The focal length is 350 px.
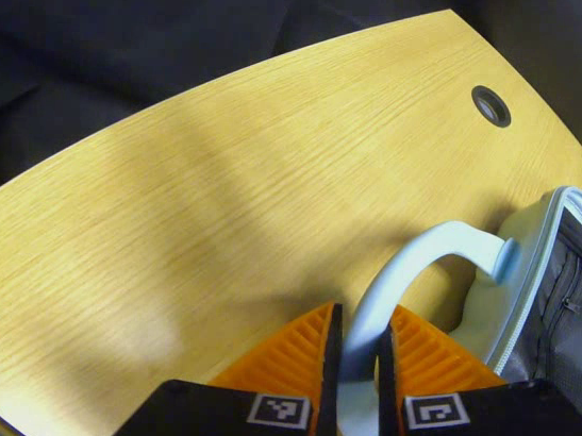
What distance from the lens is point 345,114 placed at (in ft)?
0.64

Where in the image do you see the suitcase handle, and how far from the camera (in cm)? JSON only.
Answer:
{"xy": [399, 271], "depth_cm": 12.6}

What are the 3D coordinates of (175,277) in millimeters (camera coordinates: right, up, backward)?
(-51, -30, -139)

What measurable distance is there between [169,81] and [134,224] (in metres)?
0.51

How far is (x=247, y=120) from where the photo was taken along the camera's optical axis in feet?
0.57

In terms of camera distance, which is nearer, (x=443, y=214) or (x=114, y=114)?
(x=443, y=214)

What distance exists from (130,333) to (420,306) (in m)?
0.14

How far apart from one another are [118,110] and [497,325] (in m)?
0.70

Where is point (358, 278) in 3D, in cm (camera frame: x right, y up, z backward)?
(3.3, -3.5, -16.7)

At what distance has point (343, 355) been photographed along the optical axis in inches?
4.55

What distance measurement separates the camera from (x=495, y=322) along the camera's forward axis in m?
0.13

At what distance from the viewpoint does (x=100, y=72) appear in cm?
49.9

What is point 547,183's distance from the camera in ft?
0.82

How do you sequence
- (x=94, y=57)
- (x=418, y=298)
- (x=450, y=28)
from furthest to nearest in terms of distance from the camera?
(x=94, y=57)
(x=450, y=28)
(x=418, y=298)

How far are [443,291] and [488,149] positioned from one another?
0.15 metres

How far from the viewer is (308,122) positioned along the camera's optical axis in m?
0.18

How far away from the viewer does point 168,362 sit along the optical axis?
0.12 m

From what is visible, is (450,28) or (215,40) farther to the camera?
(215,40)
